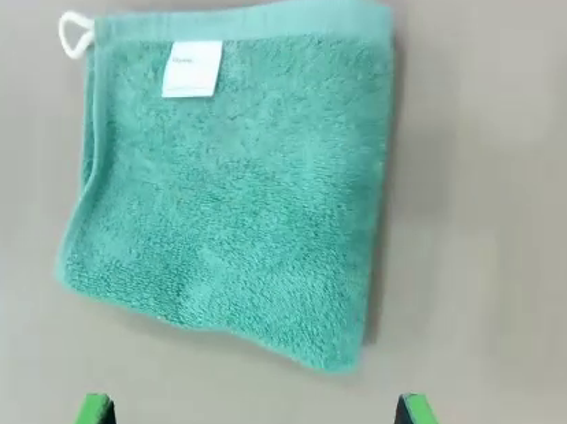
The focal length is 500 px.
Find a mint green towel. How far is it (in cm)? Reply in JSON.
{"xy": [230, 179], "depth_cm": 24.6}
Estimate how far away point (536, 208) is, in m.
0.200
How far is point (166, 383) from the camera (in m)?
0.306
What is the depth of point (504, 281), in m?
0.210
